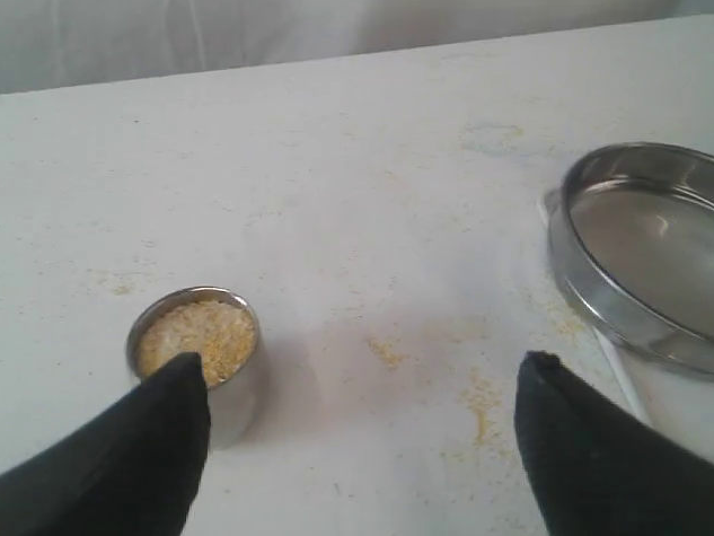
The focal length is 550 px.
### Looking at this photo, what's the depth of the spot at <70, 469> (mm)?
Its depth is about 76 mm.

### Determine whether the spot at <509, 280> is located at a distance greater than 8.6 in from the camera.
yes

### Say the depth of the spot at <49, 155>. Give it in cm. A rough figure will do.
The camera is 52 cm from the spot at <49, 155>.

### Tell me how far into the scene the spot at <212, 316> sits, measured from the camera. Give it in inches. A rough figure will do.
Close to 12 in.

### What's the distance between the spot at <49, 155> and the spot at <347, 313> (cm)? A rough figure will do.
Approximately 33 cm.

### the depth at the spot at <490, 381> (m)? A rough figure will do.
About 0.37 m.

